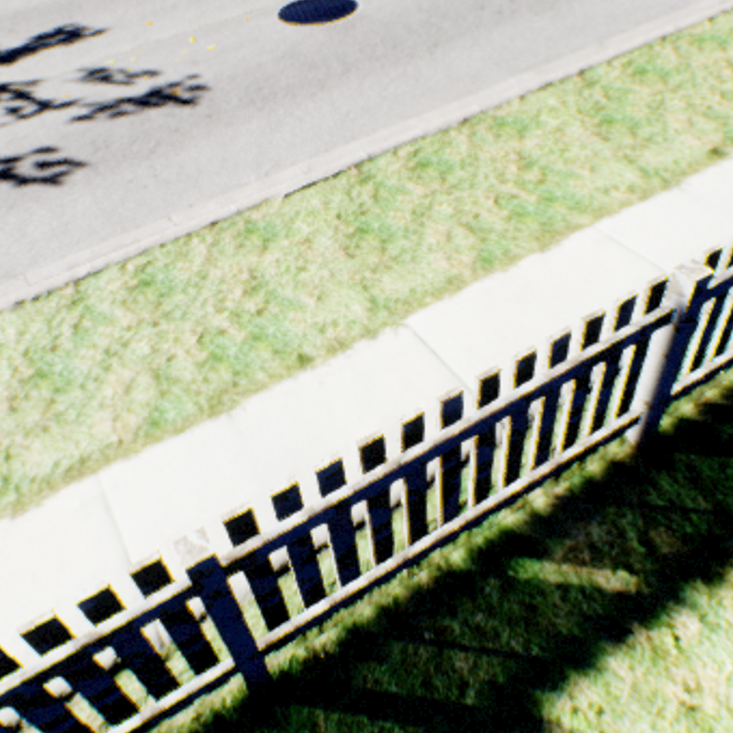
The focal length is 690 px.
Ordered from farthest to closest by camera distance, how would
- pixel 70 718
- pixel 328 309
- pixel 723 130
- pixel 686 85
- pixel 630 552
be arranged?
pixel 686 85 > pixel 723 130 > pixel 328 309 > pixel 630 552 > pixel 70 718

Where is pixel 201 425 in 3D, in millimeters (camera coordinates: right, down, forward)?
(-1061, 358, 4377)

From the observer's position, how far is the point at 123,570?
377cm

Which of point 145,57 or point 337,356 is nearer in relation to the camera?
point 337,356

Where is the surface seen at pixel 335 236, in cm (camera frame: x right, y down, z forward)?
(-27, -109, 555)

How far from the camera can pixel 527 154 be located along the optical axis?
613 cm

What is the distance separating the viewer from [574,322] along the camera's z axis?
4.75 meters

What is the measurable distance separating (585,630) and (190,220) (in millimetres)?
4455

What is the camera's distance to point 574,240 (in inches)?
209

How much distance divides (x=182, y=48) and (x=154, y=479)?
6.74m

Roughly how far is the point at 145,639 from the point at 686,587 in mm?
2594

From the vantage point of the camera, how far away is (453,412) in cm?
297

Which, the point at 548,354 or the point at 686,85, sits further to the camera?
the point at 686,85

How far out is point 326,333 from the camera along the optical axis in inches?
190

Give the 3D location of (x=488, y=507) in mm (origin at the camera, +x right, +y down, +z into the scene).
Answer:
(607, 699, 3677)

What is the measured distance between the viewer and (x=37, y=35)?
940 centimetres

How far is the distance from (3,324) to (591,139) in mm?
5248

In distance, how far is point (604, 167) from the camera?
5906mm

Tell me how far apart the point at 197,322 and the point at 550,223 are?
2.85 meters

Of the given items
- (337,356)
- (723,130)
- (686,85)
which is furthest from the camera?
(686,85)

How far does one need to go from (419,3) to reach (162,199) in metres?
5.00

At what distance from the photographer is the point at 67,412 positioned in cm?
451

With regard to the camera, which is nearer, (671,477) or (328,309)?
(671,477)
